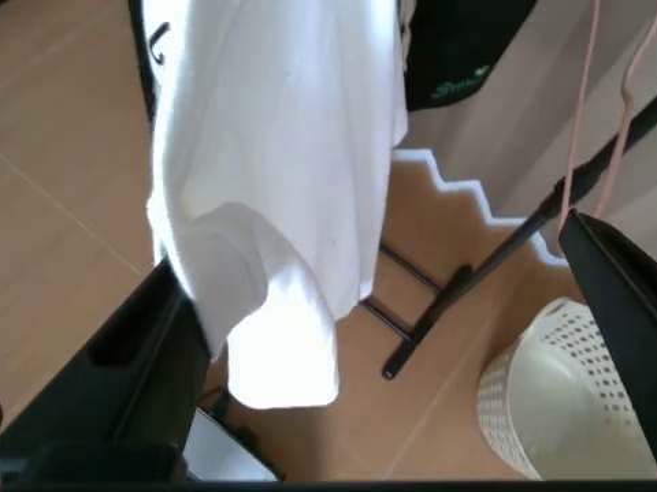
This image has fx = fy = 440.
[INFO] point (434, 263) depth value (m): 1.267
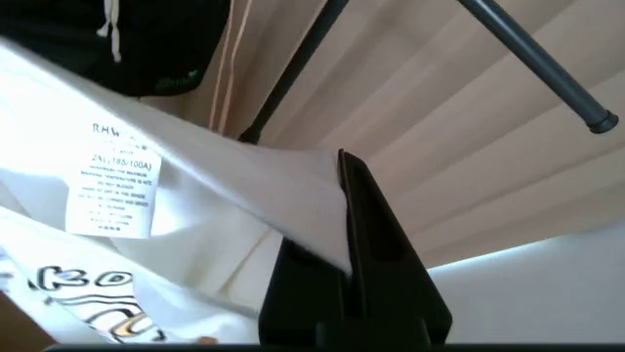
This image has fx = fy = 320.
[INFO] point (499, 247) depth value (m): 1.122
